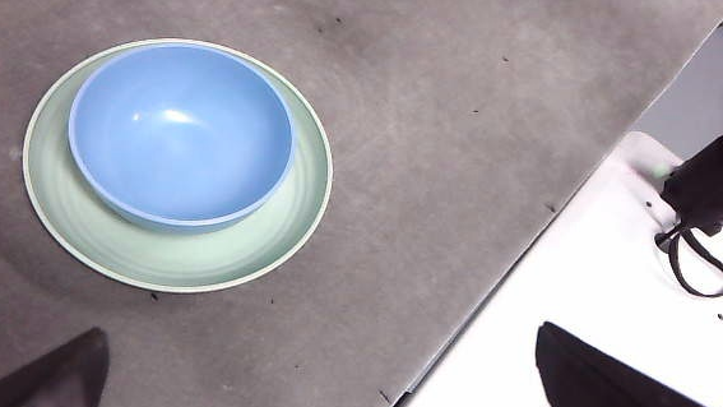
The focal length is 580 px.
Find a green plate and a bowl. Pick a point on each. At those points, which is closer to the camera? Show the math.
Green plate: pixel (143, 258), depth ≈ 36.2 cm
Bowl: pixel (182, 137), depth ≈ 41.1 cm
Depths: 36.2 < 41.1
Answer: green plate
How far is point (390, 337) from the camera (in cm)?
38.7
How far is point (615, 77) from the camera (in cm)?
57.5
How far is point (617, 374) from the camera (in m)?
0.096
